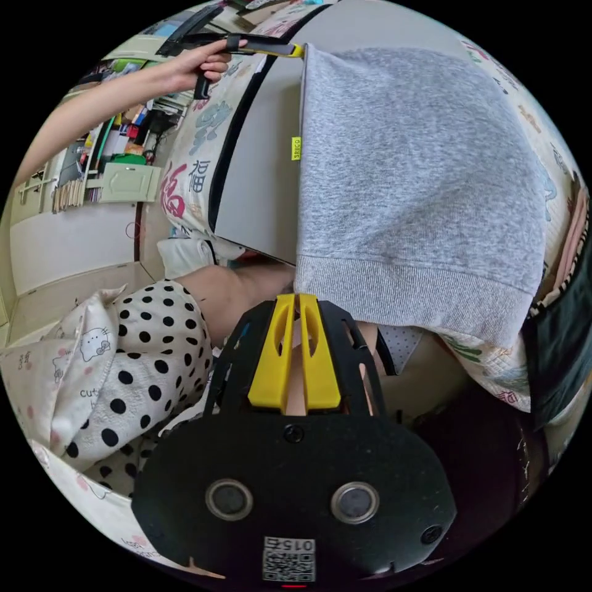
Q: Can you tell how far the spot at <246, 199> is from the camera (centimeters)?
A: Approximately 23.0 cm.
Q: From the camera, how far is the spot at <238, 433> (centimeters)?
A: The spot at <238, 433> sits about 4.4 cm away.
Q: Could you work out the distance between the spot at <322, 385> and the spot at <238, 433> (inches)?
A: Around 1.4 in, point to point.
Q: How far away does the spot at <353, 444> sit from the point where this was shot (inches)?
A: It's roughly 1.6 in from the lens.
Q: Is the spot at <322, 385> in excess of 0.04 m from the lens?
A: Yes
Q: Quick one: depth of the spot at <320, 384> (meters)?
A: 0.065 m.
